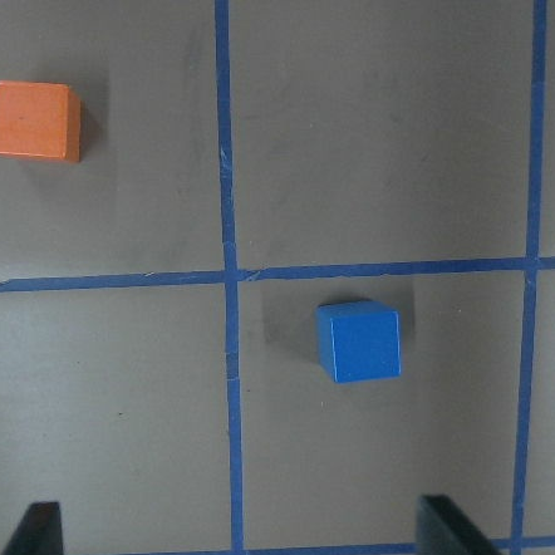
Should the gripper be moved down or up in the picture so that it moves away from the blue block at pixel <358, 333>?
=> down
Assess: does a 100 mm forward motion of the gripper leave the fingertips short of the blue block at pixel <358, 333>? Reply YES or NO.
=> YES
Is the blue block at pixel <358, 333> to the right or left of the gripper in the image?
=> right
